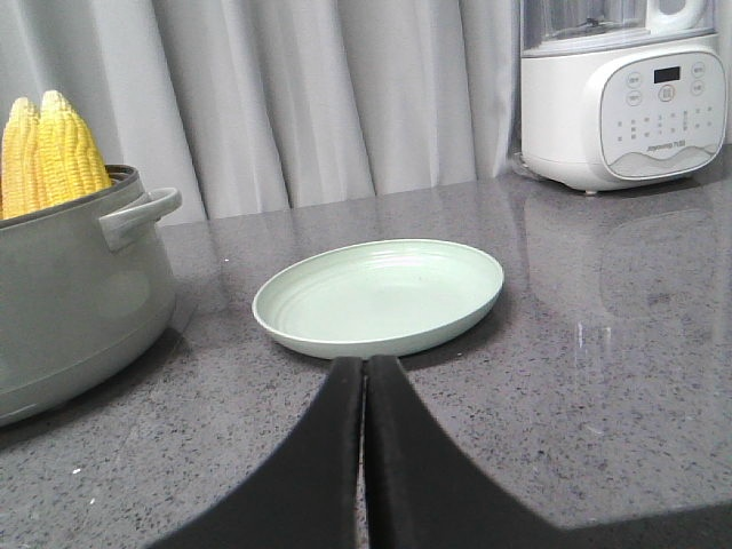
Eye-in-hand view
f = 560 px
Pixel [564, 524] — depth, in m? Estimated at 0.247m.
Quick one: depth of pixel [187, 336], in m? The depth is 0.474m.
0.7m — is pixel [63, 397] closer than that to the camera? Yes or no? Yes
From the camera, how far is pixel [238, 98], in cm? 80.2cm from the camera.
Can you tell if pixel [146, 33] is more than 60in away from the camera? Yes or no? No
